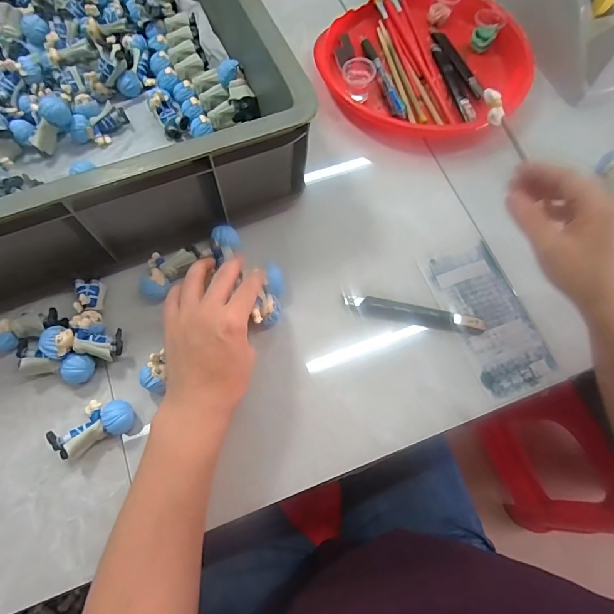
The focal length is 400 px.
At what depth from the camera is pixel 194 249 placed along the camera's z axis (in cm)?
38.0

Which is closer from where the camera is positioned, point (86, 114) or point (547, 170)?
point (547, 170)

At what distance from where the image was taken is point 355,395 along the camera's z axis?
362 millimetres

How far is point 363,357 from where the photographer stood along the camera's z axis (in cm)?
37.3

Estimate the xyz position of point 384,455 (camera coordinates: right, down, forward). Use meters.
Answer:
(0.067, 0.130, 0.346)

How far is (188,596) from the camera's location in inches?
10.47

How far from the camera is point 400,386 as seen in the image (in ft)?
1.213

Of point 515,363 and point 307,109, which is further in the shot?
point 515,363

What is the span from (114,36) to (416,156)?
38.6 centimetres

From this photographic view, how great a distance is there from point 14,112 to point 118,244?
8.14 inches

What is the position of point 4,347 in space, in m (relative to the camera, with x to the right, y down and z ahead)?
(-0.267, 0.036, 0.348)

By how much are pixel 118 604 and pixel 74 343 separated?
7.64 inches

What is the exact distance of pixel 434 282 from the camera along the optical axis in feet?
1.334

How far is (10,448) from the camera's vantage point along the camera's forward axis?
13.11 inches

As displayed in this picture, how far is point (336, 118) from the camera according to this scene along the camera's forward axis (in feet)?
1.572

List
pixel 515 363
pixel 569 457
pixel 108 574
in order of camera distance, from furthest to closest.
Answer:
1. pixel 569 457
2. pixel 515 363
3. pixel 108 574

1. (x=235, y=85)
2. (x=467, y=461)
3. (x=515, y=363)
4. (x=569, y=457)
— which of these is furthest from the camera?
(x=467, y=461)

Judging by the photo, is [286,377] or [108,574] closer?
[108,574]

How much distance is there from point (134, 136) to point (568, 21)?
1.776ft

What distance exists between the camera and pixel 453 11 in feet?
1.698

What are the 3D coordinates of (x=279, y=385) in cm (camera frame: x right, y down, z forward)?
(-2.5, 7.2, 36.2)

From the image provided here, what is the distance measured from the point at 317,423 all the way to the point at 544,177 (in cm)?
27.5

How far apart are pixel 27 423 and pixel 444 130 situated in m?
0.515
